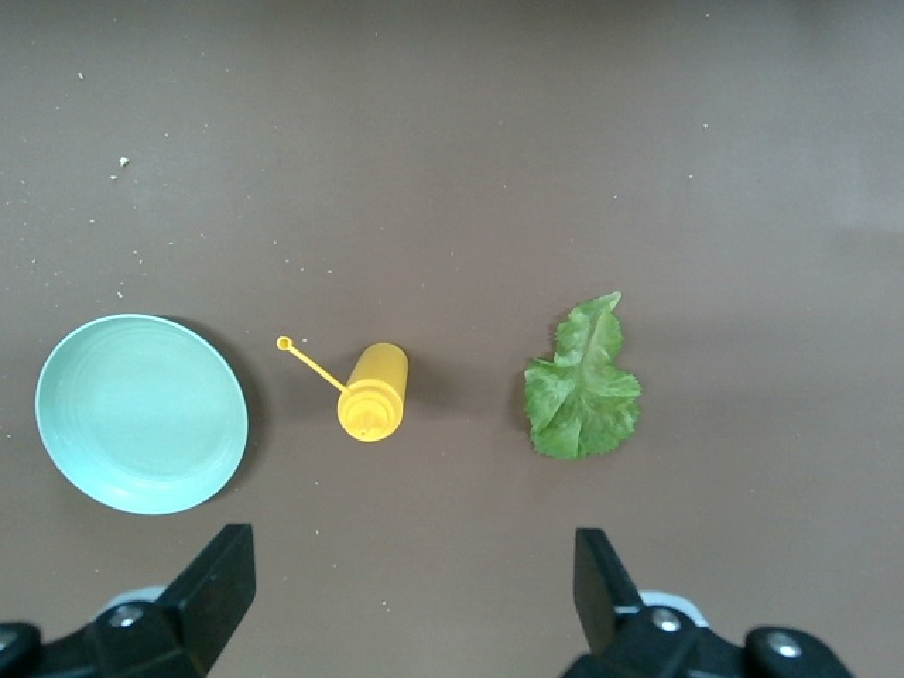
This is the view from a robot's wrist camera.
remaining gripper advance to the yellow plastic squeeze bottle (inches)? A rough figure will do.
9 in
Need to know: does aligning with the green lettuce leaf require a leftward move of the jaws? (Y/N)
N
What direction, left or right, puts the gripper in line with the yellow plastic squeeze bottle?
Left
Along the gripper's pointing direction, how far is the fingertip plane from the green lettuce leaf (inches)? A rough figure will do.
14 in
